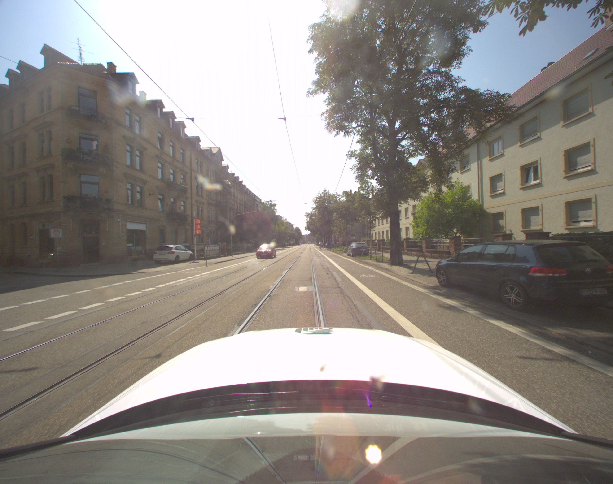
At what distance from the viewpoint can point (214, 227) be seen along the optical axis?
134ft

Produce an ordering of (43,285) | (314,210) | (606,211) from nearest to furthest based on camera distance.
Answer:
(43,285)
(606,211)
(314,210)

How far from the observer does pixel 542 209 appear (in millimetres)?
14811

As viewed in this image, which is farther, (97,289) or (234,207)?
(234,207)

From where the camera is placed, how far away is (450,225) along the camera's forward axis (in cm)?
1910

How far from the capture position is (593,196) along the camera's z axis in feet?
39.9

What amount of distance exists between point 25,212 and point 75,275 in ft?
44.2

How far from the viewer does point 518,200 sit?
16.5m

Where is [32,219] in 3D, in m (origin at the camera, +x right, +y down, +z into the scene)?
(-24.03, -1.77, 19.78)

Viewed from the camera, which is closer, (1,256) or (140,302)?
(140,302)

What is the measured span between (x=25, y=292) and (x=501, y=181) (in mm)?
28261

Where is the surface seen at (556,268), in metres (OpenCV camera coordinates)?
(4.80, 0.53, 4.48)

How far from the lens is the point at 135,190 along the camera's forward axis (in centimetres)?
2227

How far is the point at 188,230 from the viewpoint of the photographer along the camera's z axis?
105 feet

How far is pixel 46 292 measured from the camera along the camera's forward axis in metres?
8.23

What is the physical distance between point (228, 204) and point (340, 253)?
78.0ft

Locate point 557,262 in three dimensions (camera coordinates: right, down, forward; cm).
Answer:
(476, 42, 443)

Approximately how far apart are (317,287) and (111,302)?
19.0 ft

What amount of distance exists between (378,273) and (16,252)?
33009 mm

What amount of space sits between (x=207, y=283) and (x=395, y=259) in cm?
957

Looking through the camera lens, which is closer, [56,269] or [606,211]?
[606,211]

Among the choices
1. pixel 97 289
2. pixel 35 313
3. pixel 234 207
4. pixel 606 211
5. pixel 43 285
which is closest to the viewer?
pixel 35 313

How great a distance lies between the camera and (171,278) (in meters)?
10.7
